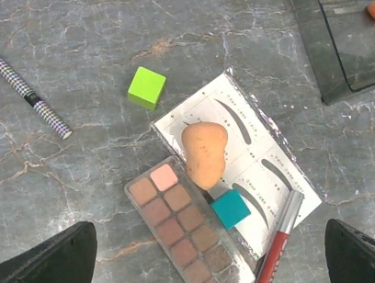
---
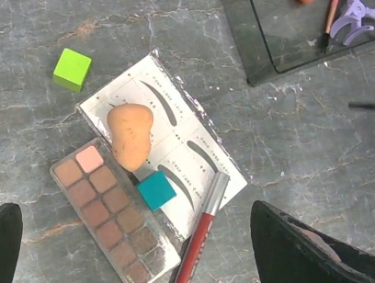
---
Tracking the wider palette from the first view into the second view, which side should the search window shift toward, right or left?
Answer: Left
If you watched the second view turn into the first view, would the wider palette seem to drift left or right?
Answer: Right
